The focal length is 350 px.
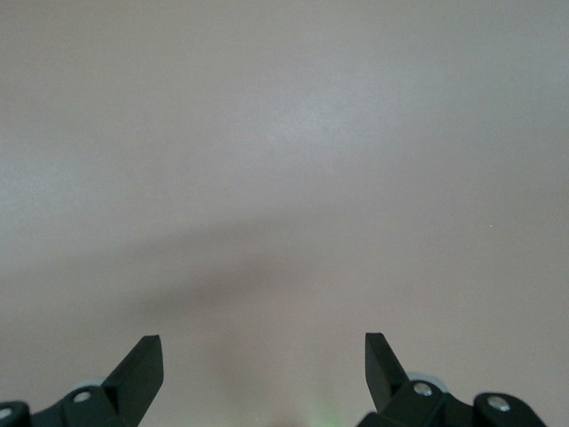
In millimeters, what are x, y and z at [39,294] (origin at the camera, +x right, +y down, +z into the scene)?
(-471, 152, 649)

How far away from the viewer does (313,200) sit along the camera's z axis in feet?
2.07

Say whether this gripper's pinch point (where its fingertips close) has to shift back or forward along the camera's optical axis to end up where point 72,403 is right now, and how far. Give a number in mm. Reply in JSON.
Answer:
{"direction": "back", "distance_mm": 58}

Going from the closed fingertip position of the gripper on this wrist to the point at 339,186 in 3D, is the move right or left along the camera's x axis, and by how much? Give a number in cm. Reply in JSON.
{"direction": "right", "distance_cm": 10.6}

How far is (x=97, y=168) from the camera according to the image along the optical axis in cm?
61.5

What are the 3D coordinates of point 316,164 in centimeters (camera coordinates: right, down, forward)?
(5.3, -9.1, 61.9)

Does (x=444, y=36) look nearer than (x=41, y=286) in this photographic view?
Yes

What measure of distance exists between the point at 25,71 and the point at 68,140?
5.14 inches

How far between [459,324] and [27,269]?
0.83 meters

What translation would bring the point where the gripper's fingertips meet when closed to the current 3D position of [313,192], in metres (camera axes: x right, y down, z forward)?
(0.059, -0.100, 0.464)

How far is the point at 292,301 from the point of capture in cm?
65.9

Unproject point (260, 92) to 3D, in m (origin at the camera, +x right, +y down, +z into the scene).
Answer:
(-0.045, -0.214, 0.599)

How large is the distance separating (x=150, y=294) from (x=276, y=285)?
0.787 ft

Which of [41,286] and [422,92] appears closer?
[422,92]

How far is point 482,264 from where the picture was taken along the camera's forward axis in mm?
650

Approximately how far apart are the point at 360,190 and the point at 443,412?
0.55 meters

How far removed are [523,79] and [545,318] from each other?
1.492 feet

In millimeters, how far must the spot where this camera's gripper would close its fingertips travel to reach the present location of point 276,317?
519

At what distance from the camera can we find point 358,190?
2.058 feet

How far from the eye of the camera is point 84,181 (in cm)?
61.8

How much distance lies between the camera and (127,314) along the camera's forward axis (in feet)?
2.16

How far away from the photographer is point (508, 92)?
60.3 cm

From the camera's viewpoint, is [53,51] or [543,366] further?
[543,366]

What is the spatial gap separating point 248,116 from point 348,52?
205 millimetres

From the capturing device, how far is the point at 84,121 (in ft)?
1.98
